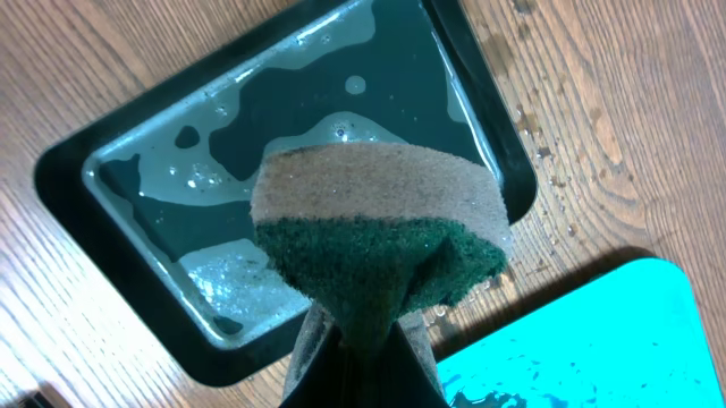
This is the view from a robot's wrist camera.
the spot at pixel (381,166)/the spot at pixel (331,50) farther from lens = spot at pixel (331,50)
the spot at pixel (517,197) camera range (m) = 0.260
camera-to-spot at pixel (668,85) distance (m) = 0.285
camera range to the spot at pixel (465,101) (m) = 0.262
the spot at pixel (587,113) depth estimate (m) = 0.283
the spot at pixel (643,84) distance from viewpoint (m) = 0.283
